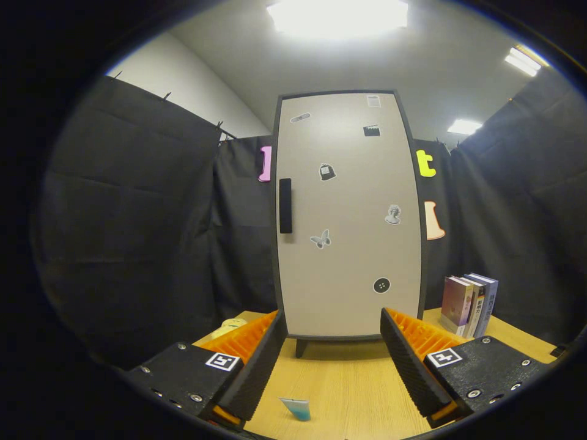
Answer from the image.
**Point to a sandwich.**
This photo doesn't show any sandwich.

**How far is the surface at (322, 250) located from the tall cabinet at (347, 214)?**
Approximately 0.112 meters.

**The dark vertical handle is how far from the camera?**
Its depth is about 0.457 meters.

